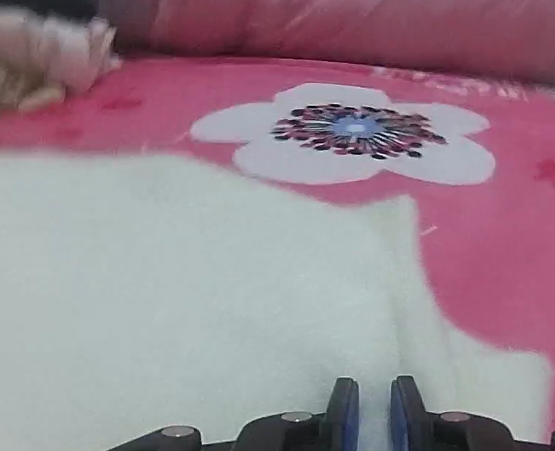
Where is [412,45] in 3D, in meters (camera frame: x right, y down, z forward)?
(0.149, -0.209, 0.588)

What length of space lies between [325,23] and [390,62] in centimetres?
8.9

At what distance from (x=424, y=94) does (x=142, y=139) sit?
0.935 feet

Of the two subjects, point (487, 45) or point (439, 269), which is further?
point (487, 45)

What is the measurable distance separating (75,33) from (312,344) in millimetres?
474

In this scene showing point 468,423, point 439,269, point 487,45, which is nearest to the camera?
point 468,423

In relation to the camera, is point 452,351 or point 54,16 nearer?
point 452,351

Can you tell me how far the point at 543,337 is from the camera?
0.703 feet

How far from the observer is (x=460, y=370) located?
145 mm

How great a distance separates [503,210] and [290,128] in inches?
7.47

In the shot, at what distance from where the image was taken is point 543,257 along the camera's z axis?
276 mm

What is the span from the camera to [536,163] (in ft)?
1.305

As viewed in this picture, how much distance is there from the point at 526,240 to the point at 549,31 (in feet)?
1.307

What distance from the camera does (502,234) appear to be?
0.298 meters

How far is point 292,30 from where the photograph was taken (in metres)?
0.598

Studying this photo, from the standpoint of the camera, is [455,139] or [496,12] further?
[496,12]

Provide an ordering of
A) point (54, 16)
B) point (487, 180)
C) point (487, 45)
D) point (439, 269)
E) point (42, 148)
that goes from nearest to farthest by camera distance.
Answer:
point (439, 269) → point (487, 180) → point (42, 148) → point (54, 16) → point (487, 45)

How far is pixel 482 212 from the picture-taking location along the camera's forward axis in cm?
32.3

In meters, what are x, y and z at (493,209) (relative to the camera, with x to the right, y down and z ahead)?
(0.137, -0.012, 0.329)

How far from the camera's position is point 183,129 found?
447 mm

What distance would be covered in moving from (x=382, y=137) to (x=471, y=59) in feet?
0.830

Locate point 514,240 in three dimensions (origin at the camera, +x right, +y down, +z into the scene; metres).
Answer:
(0.136, 0.007, 0.293)

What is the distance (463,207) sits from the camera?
32.9 centimetres
